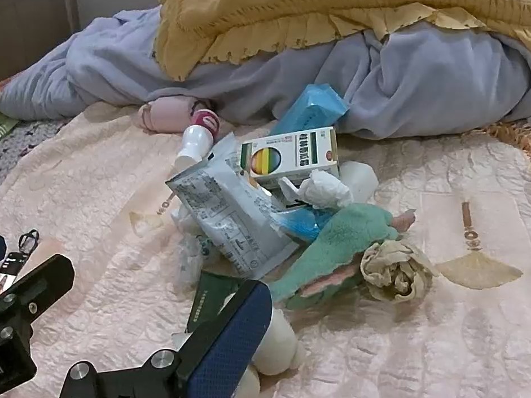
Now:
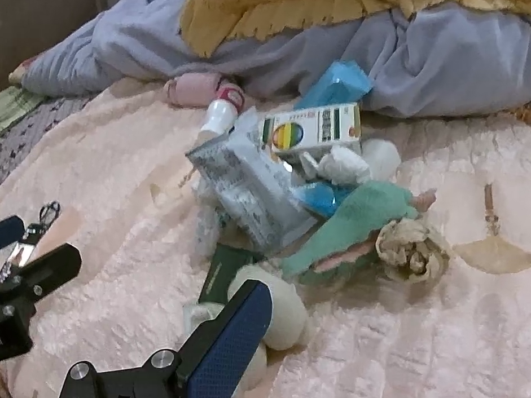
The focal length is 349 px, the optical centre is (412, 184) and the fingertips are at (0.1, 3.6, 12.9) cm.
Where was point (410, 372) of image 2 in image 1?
[403, 389]
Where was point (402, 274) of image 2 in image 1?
[387, 294]
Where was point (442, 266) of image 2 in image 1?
[426, 285]
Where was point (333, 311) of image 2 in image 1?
[322, 334]
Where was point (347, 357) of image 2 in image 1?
[340, 378]
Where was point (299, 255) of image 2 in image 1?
[284, 280]
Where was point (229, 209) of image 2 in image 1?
[211, 236]
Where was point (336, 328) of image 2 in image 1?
[326, 350]
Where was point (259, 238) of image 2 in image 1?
[243, 264]
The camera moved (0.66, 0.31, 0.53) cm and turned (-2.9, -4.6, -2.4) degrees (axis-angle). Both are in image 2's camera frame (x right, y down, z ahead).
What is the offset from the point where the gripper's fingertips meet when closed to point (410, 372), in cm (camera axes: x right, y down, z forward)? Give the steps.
Same point in image 1: (403, 389)
Lens distortion: too large to triangulate
Depth ~ 20.4 cm
Right of the camera ~ -0.1 cm
Down from the camera ~ 12.2 cm
From the fingertips = (right, down, depth) - fingertips = (-0.1, 12.2, 20.4) - (0.1, 3.6, 12.9) = (-0.2, 8.6, 7.5) cm
Between the fingers? no
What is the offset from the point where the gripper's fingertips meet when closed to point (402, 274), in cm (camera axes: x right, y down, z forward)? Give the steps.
Same point in image 1: (387, 294)
Lens distortion: too large to triangulate
Depth ~ 25.4 cm
Right of the camera ~ -0.8 cm
Down from the camera ~ 6.7 cm
From the fingertips = (right, down, depth) - fingertips = (-0.8, 6.7, 25.4) - (0.1, 3.6, 12.9) = (-0.9, 3.1, 12.5) cm
Between the fingers? no
